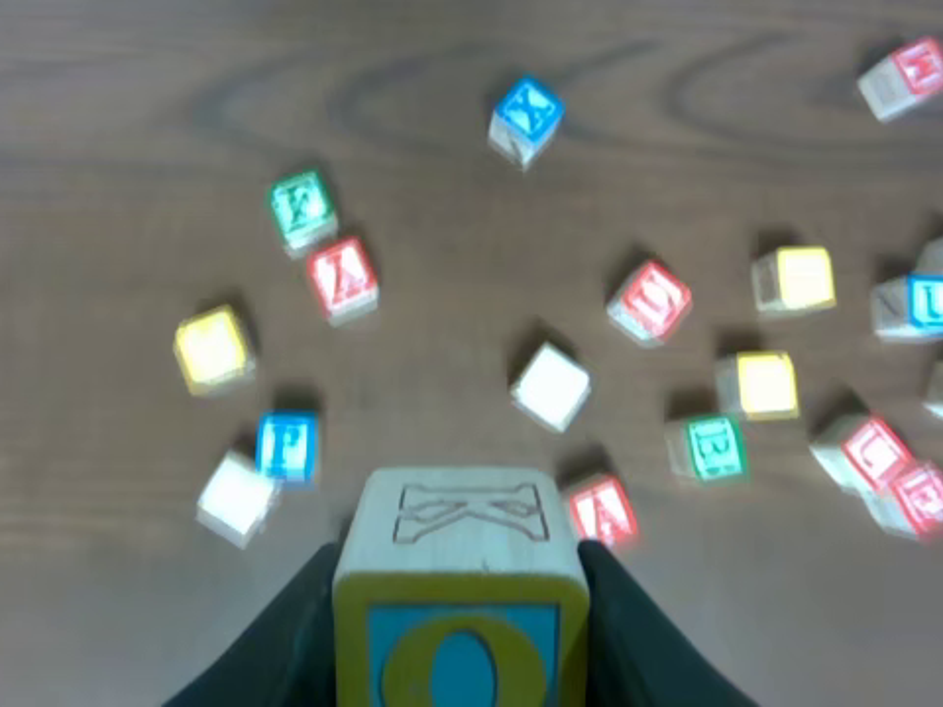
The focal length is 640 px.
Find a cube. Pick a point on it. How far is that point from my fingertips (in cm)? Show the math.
Where the fingertips would meet: pixel (442, 579), depth ~ 9.5 cm
Cube: pixel (551, 389), depth ~ 34.5 cm
Forward = object depth - fingertip depth = 34.5 - 9.5 = 25.0 cm
Right of the fingertips ~ 5.6 cm
Down from the fingertips ~ -1.4 cm
Total distance = sqrt(forward**2 + right**2 + down**2) = sqrt(25.0**2 + 5.6**2 + (-1.4)**2) = 25.7 cm
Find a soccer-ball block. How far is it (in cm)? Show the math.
Location: (912, 75)
Opposite edges: (892, 53), (919, 103)
Size in the image = sqrt((919 - 892)**2 + (103 - 53)**2) = 57 px
True size ~ 3.4 cm
Distance from the camera = focal length * true size / size in the image = 640 * 3.4 / 57 = 38.2 cm
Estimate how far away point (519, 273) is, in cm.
38.2
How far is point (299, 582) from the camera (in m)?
0.081
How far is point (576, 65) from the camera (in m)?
0.398
